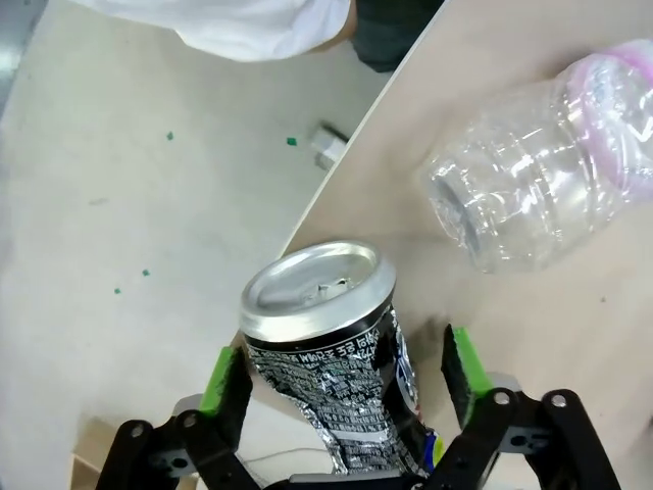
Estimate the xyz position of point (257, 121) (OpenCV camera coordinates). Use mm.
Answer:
(-187, -347, 948)

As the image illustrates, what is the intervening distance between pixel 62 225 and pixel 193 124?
594 millimetres

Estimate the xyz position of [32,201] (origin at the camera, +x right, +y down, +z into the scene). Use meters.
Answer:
(-1.036, -0.172, 1.000)

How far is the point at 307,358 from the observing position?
97 millimetres

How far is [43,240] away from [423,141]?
1.39 meters

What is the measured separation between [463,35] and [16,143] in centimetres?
143.2

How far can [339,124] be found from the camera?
0.95 metres

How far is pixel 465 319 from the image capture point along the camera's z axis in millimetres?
152

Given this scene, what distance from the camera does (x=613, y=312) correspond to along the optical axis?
0.506ft

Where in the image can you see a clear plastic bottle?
[551,164]

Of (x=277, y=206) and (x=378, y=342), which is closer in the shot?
(x=378, y=342)

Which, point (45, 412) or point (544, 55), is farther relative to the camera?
point (45, 412)

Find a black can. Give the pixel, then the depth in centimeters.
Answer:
(327, 357), 9.7 centimeters

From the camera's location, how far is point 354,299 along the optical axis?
0.313 feet

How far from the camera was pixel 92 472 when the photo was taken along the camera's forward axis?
1.20 meters

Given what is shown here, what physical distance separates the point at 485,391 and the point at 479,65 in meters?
0.11

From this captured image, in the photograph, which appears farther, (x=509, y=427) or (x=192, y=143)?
(x=192, y=143)

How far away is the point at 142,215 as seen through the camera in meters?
1.03

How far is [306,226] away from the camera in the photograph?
0.14 metres
